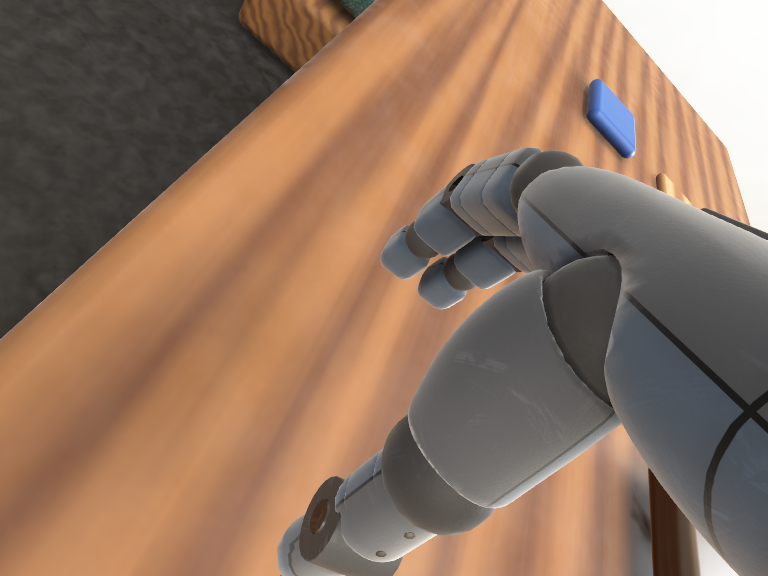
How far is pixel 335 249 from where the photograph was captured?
0.252m

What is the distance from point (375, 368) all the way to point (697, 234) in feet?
0.599

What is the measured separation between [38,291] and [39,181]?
0.234 metres

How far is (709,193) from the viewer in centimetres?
77.0

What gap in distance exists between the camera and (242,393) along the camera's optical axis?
19.1 cm

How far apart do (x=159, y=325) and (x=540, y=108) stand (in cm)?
44.9

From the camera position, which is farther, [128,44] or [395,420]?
[128,44]

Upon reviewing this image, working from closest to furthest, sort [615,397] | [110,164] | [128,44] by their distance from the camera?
[615,397]
[110,164]
[128,44]

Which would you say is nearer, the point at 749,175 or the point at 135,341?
the point at 135,341

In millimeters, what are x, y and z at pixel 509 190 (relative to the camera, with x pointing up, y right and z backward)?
(24, 31, -119)

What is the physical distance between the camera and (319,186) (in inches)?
10.40

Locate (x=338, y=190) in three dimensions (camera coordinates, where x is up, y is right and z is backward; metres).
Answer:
(0.055, -0.025, -0.272)

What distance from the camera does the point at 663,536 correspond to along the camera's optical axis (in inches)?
10.78

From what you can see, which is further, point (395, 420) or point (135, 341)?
point (395, 420)

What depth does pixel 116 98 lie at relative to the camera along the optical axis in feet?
3.674

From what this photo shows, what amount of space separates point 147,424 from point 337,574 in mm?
96

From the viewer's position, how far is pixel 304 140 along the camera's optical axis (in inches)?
10.73

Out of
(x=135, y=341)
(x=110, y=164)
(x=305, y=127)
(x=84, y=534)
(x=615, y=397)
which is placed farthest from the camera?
(x=110, y=164)

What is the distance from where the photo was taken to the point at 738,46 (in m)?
2.012

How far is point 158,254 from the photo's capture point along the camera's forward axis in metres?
0.194

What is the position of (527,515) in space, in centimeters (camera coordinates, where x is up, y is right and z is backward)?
(-11.8, 7.4, -25.2)

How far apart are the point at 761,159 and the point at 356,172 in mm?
2732

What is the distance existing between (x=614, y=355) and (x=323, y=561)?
7.2 cm
